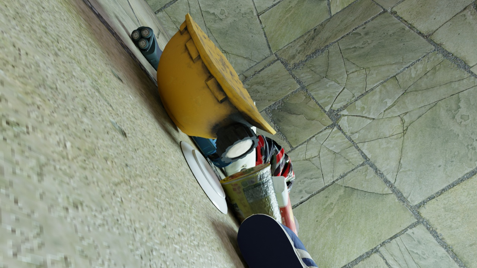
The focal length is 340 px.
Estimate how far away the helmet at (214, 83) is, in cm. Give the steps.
Endpoints: (189, 14), (267, 132)
True size ≈ 24.2 cm
Size in pixels = √((267 − 189)² + (132 − 14)²) = 141 px
Depth = focal length × true size ÷ size in pixels = 340 × 24.2 ÷ 141 = 58.4 cm
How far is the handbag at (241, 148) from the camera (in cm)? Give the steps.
Endpoints: (254, 126), (227, 175)
True size ≈ 13.0 cm
Size in pixels = √((254 − 227)² + (175 − 126)²) = 56 px
Depth = focal length × true size ÷ size in pixels = 340 × 13.0 ÷ 56 = 78.9 cm
